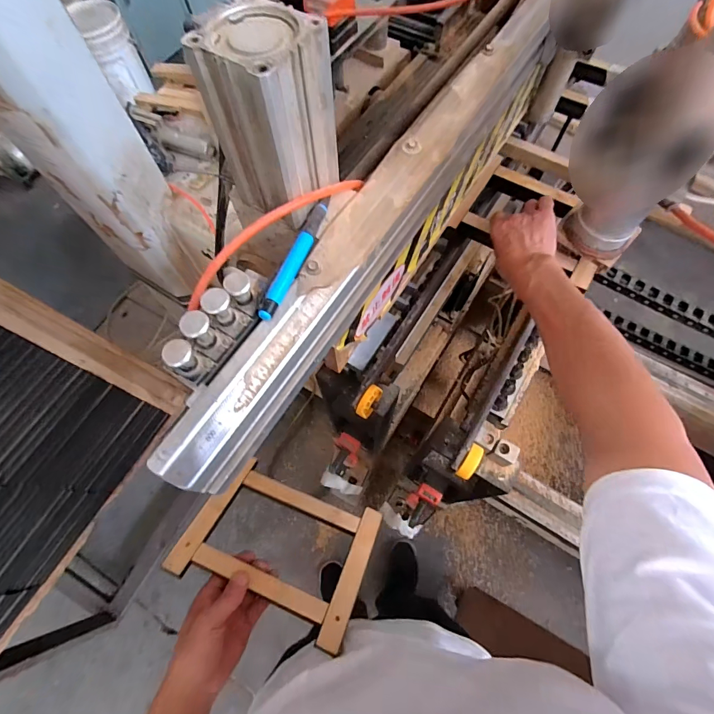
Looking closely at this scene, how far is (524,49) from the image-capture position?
437 millimetres

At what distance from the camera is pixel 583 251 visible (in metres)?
0.522

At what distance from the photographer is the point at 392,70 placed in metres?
0.718

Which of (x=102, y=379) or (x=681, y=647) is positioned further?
(x=102, y=379)

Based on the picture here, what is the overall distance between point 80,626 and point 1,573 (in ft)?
2.482

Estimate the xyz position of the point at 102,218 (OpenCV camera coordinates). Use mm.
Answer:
(-508, -277, 767)

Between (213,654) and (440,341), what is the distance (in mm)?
843

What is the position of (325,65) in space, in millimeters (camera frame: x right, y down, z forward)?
(-20, -181, 239)

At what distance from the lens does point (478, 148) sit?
47.4cm

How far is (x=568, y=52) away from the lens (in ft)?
1.750

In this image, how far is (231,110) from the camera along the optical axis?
0.789ft

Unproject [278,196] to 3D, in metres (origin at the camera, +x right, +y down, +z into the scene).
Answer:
(-0.058, -0.120, 0.286)

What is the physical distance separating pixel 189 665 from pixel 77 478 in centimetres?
41.9

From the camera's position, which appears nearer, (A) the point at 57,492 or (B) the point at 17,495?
(B) the point at 17,495

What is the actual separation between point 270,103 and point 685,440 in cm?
35.7

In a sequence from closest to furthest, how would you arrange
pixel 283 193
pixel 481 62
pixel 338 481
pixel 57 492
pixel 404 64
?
pixel 283 193 < pixel 481 62 < pixel 57 492 < pixel 404 64 < pixel 338 481

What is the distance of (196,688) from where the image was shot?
15.53 inches

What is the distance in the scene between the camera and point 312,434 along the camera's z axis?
1.502m

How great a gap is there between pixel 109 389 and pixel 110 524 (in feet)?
3.662

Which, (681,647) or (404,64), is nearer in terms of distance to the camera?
(681,647)

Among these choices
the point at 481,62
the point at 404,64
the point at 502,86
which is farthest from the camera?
the point at 404,64

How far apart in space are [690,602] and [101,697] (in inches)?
70.00

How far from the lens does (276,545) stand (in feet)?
4.593
